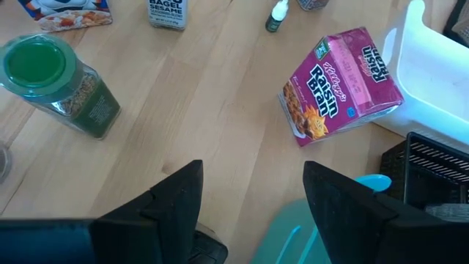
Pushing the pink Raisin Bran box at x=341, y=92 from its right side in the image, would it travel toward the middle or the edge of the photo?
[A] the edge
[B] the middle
[B]

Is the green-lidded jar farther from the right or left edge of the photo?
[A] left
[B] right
[B]

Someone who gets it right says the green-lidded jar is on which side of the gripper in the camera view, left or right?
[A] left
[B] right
[A]

